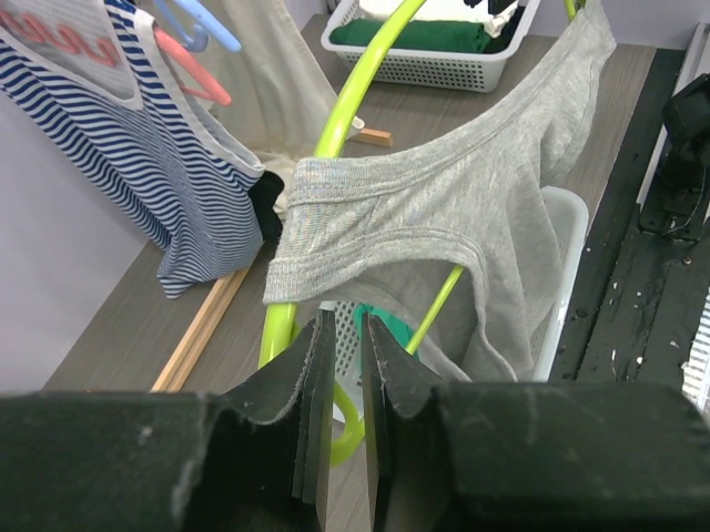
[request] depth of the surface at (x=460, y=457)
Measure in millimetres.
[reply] 31 millimetres
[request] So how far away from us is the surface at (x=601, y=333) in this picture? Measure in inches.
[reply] 21.3 inches
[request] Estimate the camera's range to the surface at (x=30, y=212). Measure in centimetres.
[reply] 63.0 centimetres
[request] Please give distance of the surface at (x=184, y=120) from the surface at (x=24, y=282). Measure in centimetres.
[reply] 47.9 centimetres
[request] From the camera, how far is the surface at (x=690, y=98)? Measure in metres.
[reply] 0.495 metres
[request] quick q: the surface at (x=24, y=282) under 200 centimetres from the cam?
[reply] yes
